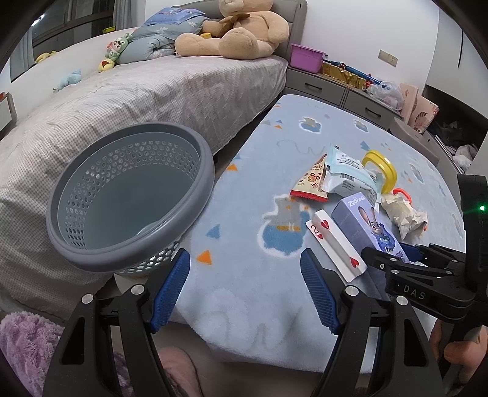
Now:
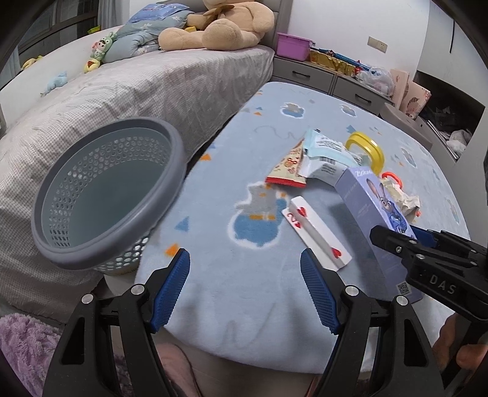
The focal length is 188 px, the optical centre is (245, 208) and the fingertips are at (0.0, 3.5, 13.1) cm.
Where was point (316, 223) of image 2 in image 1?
[337, 235]
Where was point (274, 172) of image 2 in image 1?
[298, 185]
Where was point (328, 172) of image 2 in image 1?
[347, 188]
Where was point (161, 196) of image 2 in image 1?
[194, 204]
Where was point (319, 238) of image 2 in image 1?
[339, 249]
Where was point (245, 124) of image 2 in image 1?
[267, 137]
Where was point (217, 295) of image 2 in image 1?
[249, 300]
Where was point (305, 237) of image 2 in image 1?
[326, 247]
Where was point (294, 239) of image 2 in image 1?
[317, 249]
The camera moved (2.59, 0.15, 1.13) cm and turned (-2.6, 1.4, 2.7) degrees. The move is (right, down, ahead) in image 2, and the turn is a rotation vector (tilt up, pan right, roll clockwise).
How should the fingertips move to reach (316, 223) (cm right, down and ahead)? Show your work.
In image 1: (337, 235)
Lens distortion: too large to triangulate
Depth by eye ≈ 17.7 cm
Right of the camera ≈ 7.1 cm
Down from the camera ≈ 1.5 cm
From the fingertips = (right, down, depth) − fingertips = (7.1, 1.5, 17.7) − (0.0, 3.5, 13.1) = (7.1, -2.0, 4.6) cm
Would closing now pinch that exact spot? no
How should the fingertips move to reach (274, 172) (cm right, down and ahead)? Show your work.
In image 1: (298, 185)
Lens distortion: too large to triangulate
Depth by eye ≈ 22.2 cm
Right of the camera ≈ 3.6 cm
Down from the camera ≈ -4.4 cm
From the fingertips = (right, down, depth) − fingertips = (3.6, -4.4, 22.2) − (0.0, 3.5, 13.1) = (3.6, -7.9, 9.1) cm
Would closing now pinch that exact spot? no
